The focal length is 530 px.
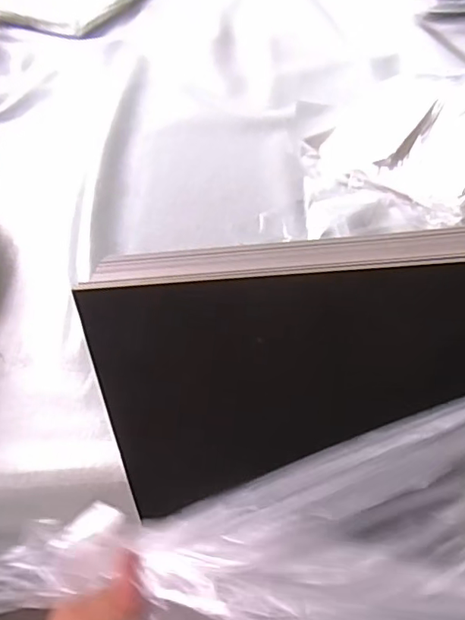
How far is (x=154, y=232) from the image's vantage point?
0.647 metres

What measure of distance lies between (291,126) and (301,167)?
0.077 meters

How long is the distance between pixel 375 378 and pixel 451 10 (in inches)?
33.30

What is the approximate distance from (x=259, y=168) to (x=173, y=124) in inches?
6.62

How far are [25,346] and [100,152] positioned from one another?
34.0 centimetres

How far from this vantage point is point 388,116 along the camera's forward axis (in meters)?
0.676

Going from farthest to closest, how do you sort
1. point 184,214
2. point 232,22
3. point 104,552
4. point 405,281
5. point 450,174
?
point 232,22 → point 184,214 → point 450,174 → point 405,281 → point 104,552

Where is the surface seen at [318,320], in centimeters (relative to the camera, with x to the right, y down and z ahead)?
(5.2, 0.7, 31.7)

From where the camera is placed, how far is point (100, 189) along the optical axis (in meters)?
0.717

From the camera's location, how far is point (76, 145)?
0.786 meters

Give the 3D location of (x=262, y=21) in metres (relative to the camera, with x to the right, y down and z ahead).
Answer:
(0.057, -0.488, 1.001)

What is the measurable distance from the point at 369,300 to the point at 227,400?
4.24 inches

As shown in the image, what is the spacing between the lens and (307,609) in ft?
0.598

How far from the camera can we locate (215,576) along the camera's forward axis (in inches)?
7.95

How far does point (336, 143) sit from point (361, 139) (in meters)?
0.034

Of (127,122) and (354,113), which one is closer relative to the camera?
(354,113)

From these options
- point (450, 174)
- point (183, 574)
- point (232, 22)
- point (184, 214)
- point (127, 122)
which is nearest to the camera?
point (183, 574)

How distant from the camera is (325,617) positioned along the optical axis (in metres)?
0.179

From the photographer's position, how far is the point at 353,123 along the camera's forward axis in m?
0.698

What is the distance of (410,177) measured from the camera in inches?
24.80

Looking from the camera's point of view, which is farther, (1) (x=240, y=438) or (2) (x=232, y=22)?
(2) (x=232, y=22)

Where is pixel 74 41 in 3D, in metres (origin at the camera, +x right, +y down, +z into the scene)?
(-0.259, -0.443, 1.008)

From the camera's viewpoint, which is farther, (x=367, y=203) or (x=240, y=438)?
(x=367, y=203)
